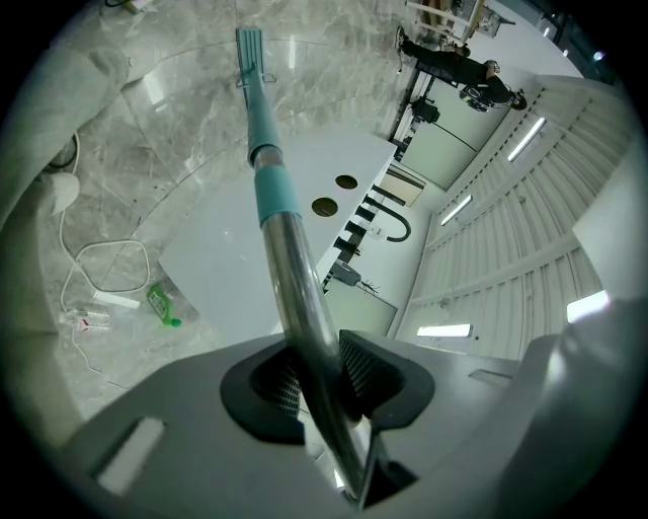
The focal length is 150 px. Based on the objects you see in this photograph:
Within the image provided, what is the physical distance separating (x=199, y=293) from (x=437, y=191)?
6.534 meters

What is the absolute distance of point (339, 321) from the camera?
11.805 feet

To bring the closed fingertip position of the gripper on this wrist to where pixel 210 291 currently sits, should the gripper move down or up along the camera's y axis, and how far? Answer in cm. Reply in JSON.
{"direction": "down", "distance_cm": 5.4}

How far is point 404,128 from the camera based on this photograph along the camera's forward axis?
3.478 metres

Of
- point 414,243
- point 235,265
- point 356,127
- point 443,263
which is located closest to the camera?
point 235,265

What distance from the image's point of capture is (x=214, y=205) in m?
0.555

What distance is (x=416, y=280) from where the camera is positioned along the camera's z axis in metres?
3.993

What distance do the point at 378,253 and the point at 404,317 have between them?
6.275ft

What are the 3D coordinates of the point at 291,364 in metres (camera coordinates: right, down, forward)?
(-0.022, 0.069, 0.087)

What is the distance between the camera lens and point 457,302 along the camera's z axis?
7.540 ft

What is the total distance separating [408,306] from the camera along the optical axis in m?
3.692

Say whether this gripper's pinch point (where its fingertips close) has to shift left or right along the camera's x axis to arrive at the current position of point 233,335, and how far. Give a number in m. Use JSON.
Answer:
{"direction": "left", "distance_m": 0.281}

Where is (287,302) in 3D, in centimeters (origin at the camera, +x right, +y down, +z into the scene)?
(-2.4, 2.8, 9.4)

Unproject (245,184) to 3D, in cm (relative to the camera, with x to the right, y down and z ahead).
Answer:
(-36.0, -34.0, 61.6)

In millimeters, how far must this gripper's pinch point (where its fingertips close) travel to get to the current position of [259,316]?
393

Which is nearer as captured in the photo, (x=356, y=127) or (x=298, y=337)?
(x=298, y=337)

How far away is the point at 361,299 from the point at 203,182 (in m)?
3.892

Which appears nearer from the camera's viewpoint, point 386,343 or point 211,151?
point 386,343

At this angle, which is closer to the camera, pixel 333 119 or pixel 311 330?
pixel 311 330

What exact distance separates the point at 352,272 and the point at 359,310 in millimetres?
1055

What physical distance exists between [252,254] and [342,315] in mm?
3529

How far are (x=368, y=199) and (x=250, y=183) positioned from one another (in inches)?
21.88

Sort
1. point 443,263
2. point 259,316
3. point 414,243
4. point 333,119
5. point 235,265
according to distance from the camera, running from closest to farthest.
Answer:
point 259,316, point 235,265, point 333,119, point 443,263, point 414,243

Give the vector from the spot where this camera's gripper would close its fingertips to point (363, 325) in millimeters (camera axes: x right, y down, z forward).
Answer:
(998, 1640, 3504)

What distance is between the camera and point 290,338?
3.53 inches

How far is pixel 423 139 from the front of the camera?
3533mm

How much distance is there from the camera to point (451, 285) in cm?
271.8
